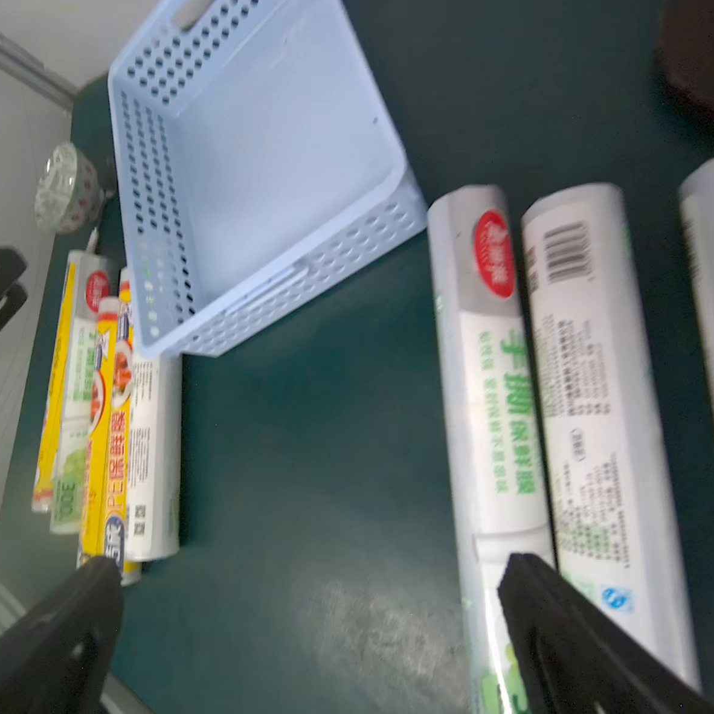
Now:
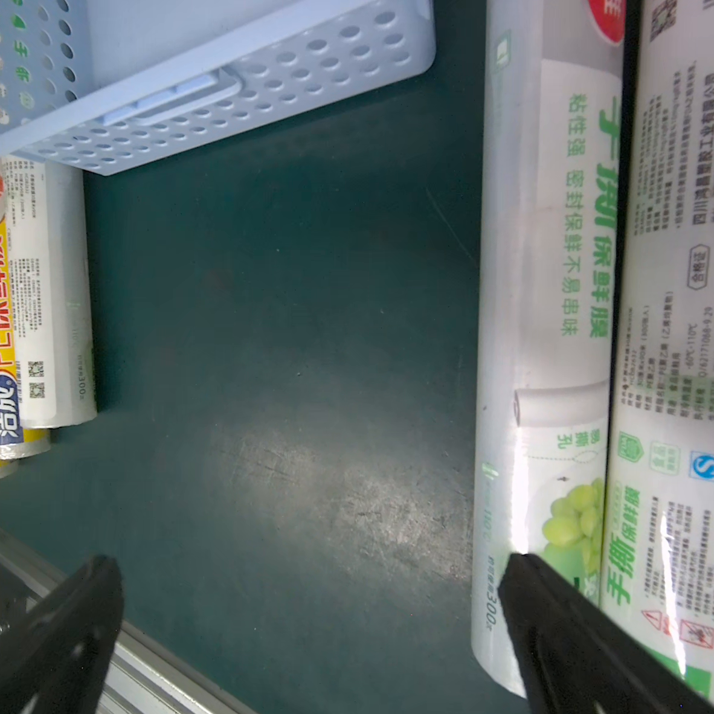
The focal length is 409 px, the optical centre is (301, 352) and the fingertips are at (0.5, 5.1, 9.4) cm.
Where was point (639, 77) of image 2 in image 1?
[531, 314]
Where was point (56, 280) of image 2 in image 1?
[160, 443]
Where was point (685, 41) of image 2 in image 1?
[544, 300]
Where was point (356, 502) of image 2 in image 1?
[381, 633]
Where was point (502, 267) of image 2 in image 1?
[455, 441]
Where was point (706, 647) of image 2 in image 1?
out of view
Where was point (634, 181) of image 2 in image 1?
[539, 381]
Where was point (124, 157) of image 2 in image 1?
[231, 338]
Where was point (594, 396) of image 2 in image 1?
[532, 539]
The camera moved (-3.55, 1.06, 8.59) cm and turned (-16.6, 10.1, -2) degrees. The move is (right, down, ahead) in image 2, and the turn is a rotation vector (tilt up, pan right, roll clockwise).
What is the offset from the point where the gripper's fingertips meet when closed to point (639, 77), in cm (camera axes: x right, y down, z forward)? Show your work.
Same point in image 1: (531, 314)
Lens distortion: small
Corrected for the turn = (531, 314) rotated by (16.6, -10.1, 2) degrees = (458, 203)
Disparity in x = 458 - 639 = -181 px
Pixels from centre = 458 - 301 = 157 px
Depth = (focal length * move right - pixels from centre * move ahead) / disparity = (409 * (-3.55) - 157 * 8.59) / (-181) = (-1451.95 - 1348.63) / (-181) = -2800.58 / (-181) = 15.5 cm
Right of the camera ~ 12.9 cm
Down from the camera ~ -9.8 cm
Offset = (right, down, depth) - fingertips = (12.9, -9.8, 15.5) - (0.5, 5.1, 9.4) = (12.4, -14.9, 6.1) cm
Between the fingers? no
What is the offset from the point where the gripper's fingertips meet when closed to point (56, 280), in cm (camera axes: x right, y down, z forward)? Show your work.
Same point in image 1: (160, 443)
Lens distortion: small, but non-square pixels can throw off triangulation
Depth by eye ~ 27.0 cm
Right of the camera ~ -16.3 cm
Down from the camera ~ -4.5 cm
Offset = (right, down, depth) - fingertips = (-16.3, -4.5, 27.0) - (0.5, 5.1, 9.4) = (-16.8, -9.6, 17.6) cm
Between the fingers? no
